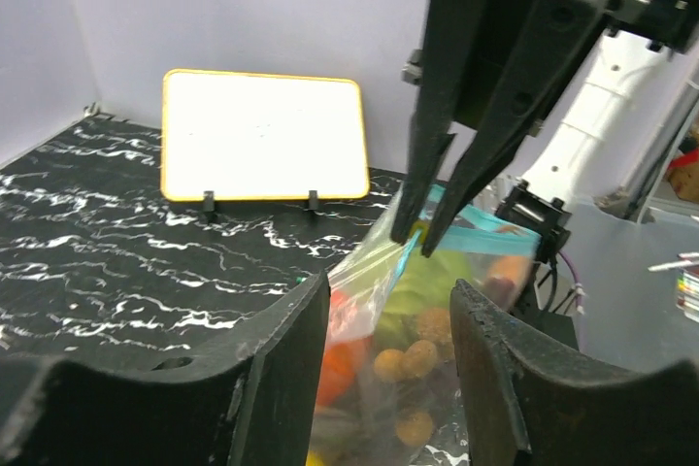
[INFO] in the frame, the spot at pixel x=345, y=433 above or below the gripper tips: below
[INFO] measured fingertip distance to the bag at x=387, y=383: 7 centimetres
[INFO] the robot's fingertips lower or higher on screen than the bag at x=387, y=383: higher
